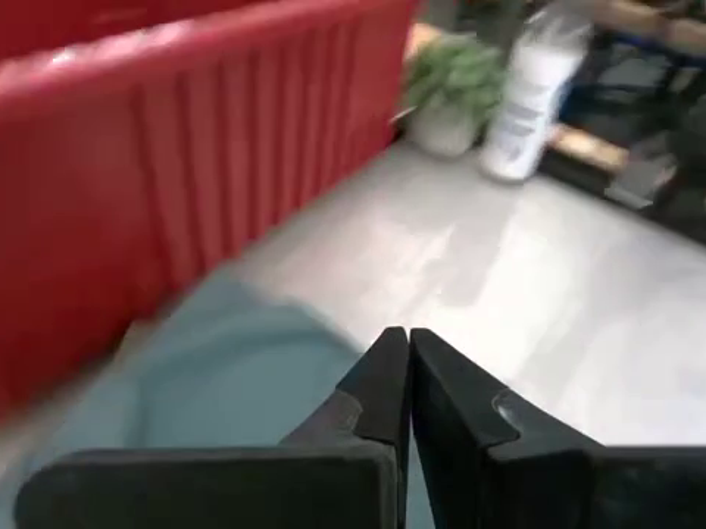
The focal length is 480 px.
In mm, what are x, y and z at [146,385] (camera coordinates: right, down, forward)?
(-132, 78, 306)

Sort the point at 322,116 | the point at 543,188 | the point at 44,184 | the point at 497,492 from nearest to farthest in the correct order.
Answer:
the point at 497,492 → the point at 44,184 → the point at 322,116 → the point at 543,188

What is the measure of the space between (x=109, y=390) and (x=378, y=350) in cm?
26.5

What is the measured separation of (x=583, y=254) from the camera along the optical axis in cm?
53.0

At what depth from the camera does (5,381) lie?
0.27 m

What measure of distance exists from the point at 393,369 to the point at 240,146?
303mm

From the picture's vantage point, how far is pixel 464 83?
1.804 ft

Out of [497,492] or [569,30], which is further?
[569,30]

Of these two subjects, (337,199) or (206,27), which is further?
(337,199)

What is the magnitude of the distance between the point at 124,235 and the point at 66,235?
4.0 centimetres

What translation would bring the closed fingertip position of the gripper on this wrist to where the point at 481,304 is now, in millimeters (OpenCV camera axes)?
(109, 18, 338)

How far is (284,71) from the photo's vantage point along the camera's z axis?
348 millimetres

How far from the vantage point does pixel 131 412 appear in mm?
288

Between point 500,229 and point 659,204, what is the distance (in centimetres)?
22.7

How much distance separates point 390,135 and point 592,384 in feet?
1.23

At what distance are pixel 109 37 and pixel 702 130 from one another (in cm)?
73.6

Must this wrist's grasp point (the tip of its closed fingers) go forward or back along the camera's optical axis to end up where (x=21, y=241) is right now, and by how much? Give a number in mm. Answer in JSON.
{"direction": "forward", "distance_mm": 127}

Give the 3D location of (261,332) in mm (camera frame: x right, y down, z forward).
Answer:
(-67, 50, 350)

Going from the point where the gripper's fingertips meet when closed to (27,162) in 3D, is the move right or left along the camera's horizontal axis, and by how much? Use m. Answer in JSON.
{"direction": "left", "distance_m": 0.160}

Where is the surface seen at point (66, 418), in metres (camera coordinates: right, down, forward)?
(-0.177, 0.095, 0.294)

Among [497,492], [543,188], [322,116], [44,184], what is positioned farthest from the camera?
[543,188]

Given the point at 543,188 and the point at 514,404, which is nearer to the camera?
the point at 514,404

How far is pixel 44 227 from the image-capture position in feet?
0.80

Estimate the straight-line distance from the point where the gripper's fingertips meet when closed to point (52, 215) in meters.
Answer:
0.22

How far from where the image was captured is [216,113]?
31.1 cm

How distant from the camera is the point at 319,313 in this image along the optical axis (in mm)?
411

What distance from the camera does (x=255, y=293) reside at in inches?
15.95
